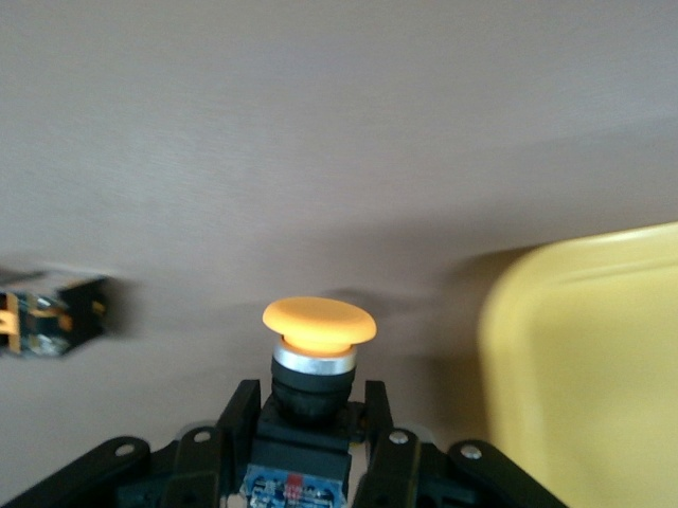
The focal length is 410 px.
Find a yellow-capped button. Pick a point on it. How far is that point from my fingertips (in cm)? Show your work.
Where the fingertips would meet: pixel (314, 404), depth ≈ 16.4 cm
Yellow-capped button: pixel (316, 325), depth ≈ 12.5 cm
Ahead = object depth − fingertip depth = 12.5 − 16.4 = -3.9 cm
Right of the fingertips ≈ 0.3 cm
Down from the fingertips ≈ -3.8 cm
Total distance = √(ahead² + right² + down²) = √((-3.9)² + 0.3² + (-3.8)²) = 5.5 cm
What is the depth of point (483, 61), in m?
0.175
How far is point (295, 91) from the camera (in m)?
0.180
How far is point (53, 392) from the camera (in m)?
0.200
